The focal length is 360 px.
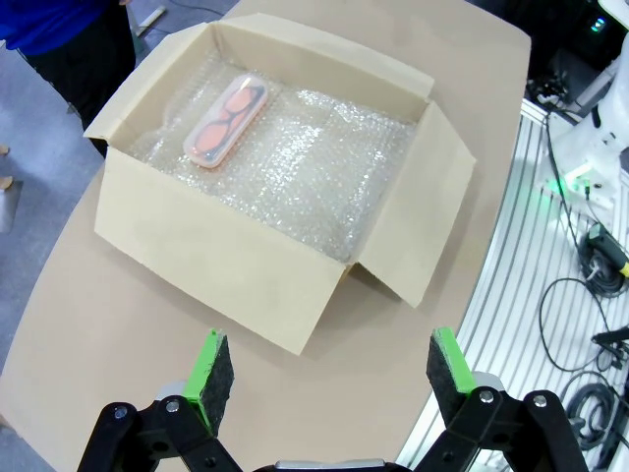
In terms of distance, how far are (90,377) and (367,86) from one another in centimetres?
57.6

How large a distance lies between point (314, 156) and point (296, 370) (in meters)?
0.295

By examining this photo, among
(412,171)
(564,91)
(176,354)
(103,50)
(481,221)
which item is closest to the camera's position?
(412,171)

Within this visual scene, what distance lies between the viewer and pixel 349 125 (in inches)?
20.29

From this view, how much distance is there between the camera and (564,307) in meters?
0.608

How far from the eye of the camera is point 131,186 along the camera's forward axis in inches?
15.94

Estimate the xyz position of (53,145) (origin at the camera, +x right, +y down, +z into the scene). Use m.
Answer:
(-1.423, -0.526, 1.524)

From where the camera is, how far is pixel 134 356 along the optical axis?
1.401 feet

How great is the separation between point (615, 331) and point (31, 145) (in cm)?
254.5

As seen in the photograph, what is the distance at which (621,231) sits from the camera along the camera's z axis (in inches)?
25.77

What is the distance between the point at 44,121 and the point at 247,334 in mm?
2038

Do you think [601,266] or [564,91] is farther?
[564,91]

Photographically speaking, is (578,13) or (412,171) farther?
(578,13)

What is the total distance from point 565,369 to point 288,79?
76.1 cm

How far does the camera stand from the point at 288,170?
1.629 ft

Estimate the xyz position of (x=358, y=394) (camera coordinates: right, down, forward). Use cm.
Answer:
(5.6, 19.6, 42.5)

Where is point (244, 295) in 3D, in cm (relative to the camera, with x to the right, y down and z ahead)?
(-8.1, 6.3, 40.5)

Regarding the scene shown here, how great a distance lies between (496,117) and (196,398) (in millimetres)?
638

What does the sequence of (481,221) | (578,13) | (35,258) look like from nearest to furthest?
(481,221) < (578,13) < (35,258)

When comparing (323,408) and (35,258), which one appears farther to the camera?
(35,258)

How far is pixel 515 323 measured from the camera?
1.962 feet

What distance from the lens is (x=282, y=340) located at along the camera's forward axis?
0.409 m

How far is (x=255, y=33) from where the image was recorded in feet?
1.522
